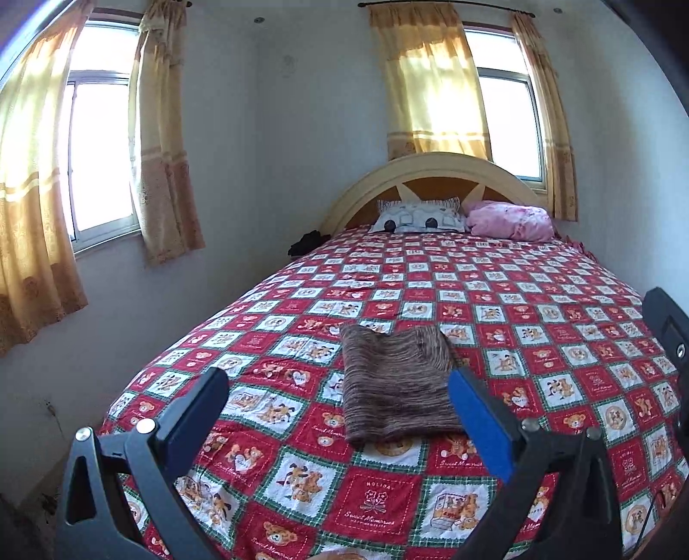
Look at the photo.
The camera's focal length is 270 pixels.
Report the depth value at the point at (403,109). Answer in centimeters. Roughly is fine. The point at (403,109) sits about 155cm away.
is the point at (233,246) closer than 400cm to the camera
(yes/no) Yes.
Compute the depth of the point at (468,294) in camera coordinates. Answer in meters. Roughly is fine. Around 0.68m.
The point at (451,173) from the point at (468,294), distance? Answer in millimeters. 1361mm
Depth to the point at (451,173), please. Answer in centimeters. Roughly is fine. Around 163cm.
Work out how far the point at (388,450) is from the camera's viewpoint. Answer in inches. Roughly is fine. Its depth is about 11in.
